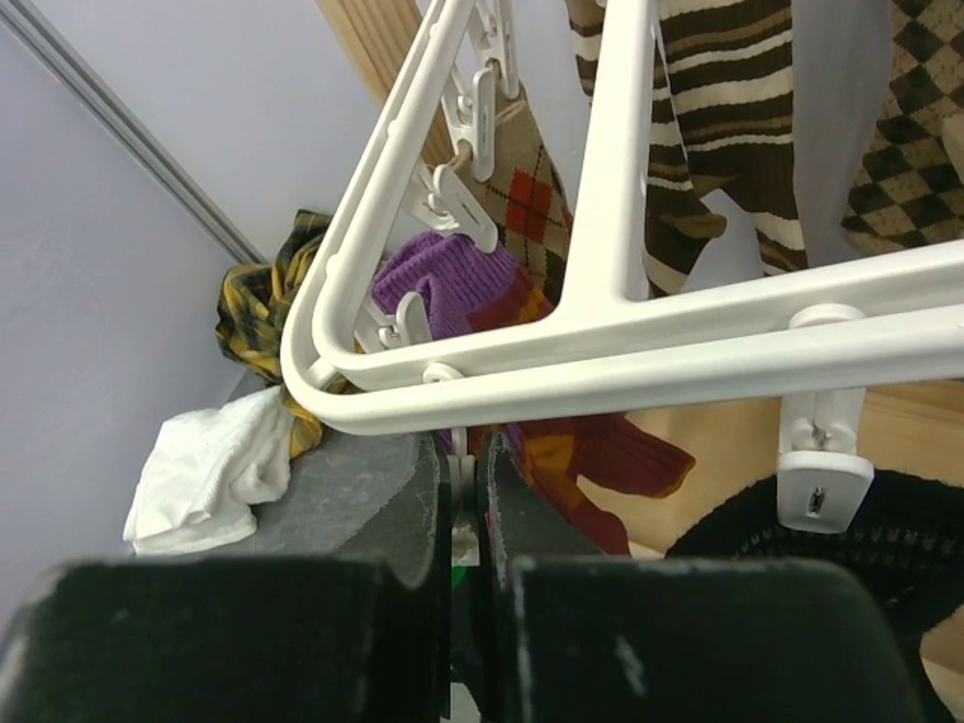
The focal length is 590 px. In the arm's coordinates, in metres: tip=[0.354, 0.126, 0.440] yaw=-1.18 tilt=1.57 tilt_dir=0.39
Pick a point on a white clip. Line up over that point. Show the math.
White clip: at (490, 29)
Spot straight below the gripper: (471, 444)
Error right in the image ≈ 0.015 m
Error up in the image ≈ 0.224 m
Image right, in the arm's axes = (cos(yaw), sin(yaw)) = (cos(-1.18), sin(-1.18)) = (0.381, -0.925)
Image up, in the arm's axes = (-sin(yaw), cos(yaw)) = (0.925, 0.381)
Move = error right · image right + error up · image up = 0.015 · (0.381, -0.925) + 0.224 · (0.925, 0.381) = (0.213, 0.071) m
Target = tip + move = (0.354, 0.126) + (0.213, 0.071) = (0.567, 0.197) m
Distance to move = √(0.213² + 0.071²) = 0.225 m
Lined up before moving (within 0.02 m)? 0.225 ≥ 0.02, so no
